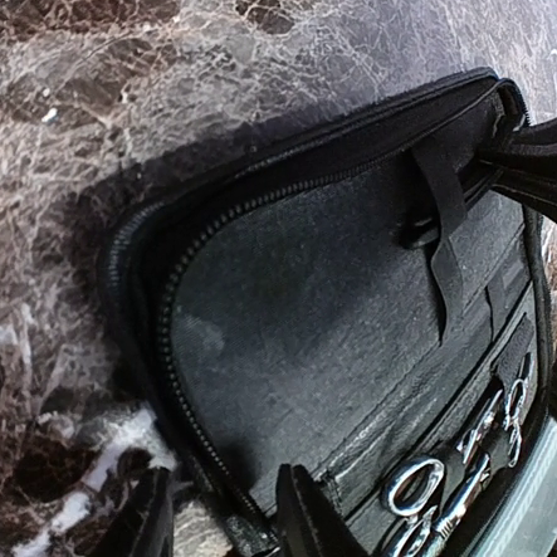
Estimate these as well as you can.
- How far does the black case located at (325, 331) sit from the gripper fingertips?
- 4.7cm
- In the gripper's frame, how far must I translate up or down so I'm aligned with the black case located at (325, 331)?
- 2.3cm up
